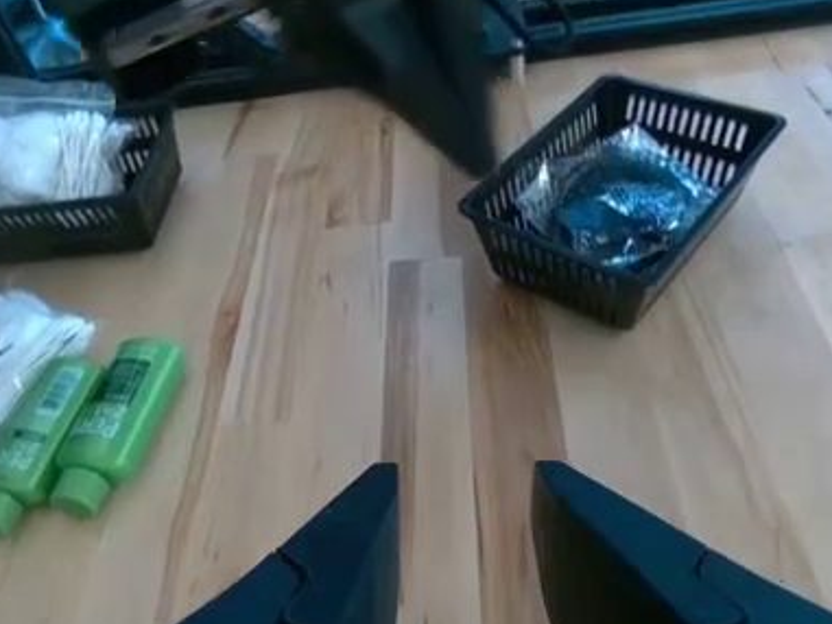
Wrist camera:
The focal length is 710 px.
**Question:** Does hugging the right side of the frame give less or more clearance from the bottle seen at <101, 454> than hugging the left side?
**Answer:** more

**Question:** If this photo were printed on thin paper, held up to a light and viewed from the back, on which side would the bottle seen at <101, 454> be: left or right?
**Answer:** right

